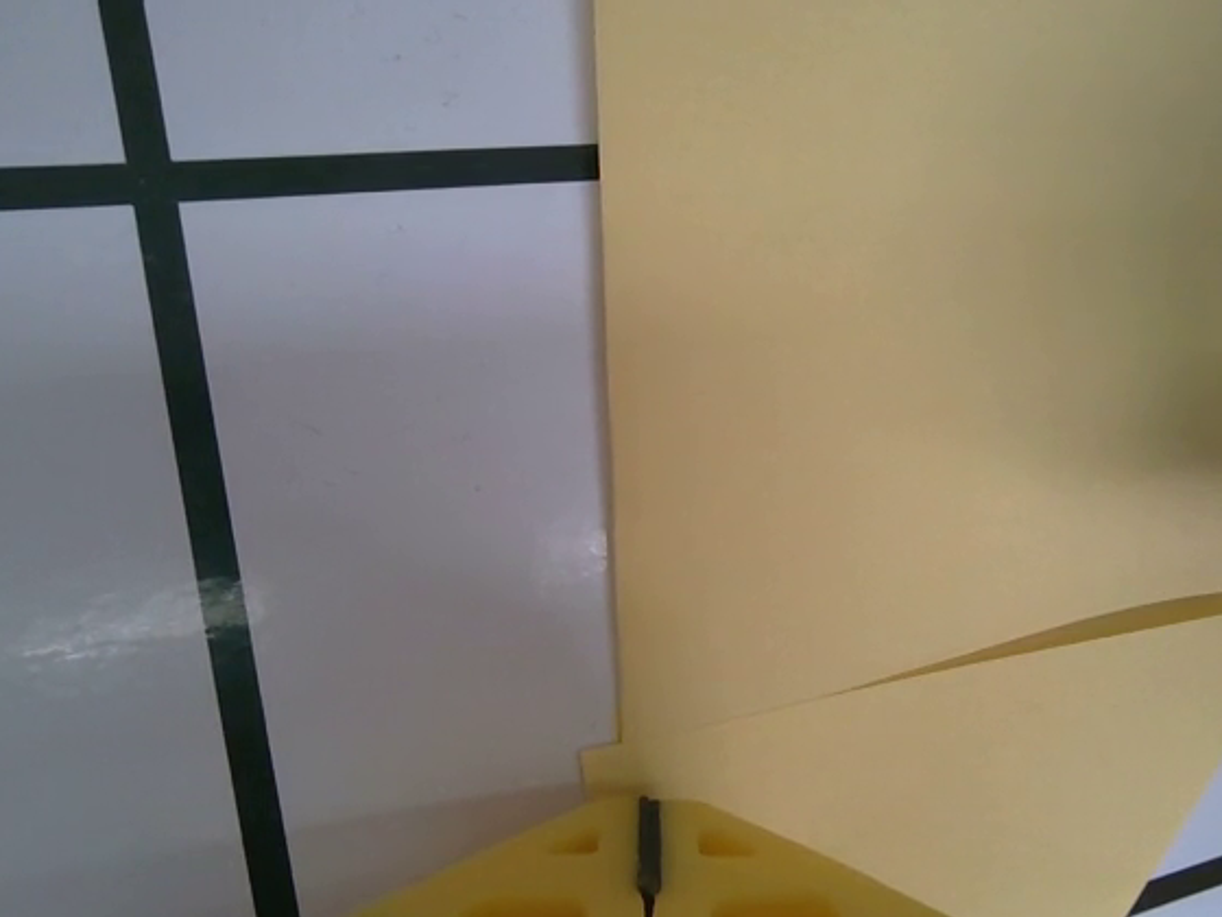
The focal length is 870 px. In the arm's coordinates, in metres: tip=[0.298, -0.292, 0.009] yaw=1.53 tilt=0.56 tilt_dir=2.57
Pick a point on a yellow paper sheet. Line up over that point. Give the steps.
Yellow paper sheet: pixel (950, 398)
Spot straight below the gripper: (645, 838)
Error right in the picture ~ 0.039 m
Error up in the picture ~ 0.051 m
Picture right, in the arm's axes = (cos(yaw), sin(yaw)) = (cos(1.53), sin(1.53)) = (0.041, 0.999)
Picture up, in the arm's axes = (-sin(yaw), cos(yaw)) = (-0.999, 0.041)
Move = error right * picture right + error up * picture up = 0.039 * (0.041, 0.999) + 0.051 * (-0.999, 0.041) = (-0.049, 0.041) m
Target = tip + move = (0.298, -0.292) + (-0.049, 0.041) = (0.249, -0.251) m
Distance to move = sqrt((-0.049)**2 + 0.041**2) = 0.064 m
Lined up already (within 0.02 m)? 0.064 >= 0.02, so no
